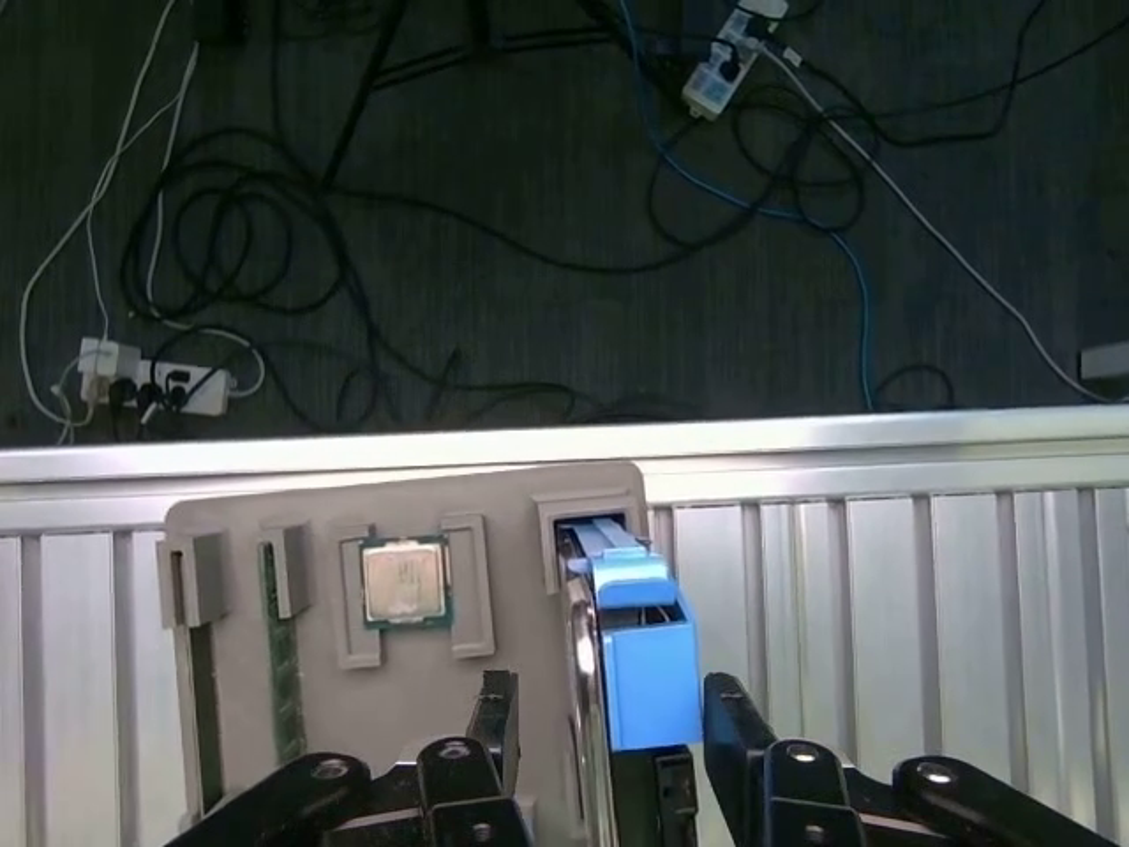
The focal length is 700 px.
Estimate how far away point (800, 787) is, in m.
0.100
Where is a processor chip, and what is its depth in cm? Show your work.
Location: (401, 569)
Edges: (403, 538), (407, 622)
Size in the image = √((407 − 403)² + (622 − 538)²) = 84 px
Physical size ≈ 3.5 cm
Distance = focal length × physical size / size in the image = 700 × 3.5 / 84 = 29.2 cm
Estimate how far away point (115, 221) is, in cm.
110.8
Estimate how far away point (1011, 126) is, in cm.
113.6
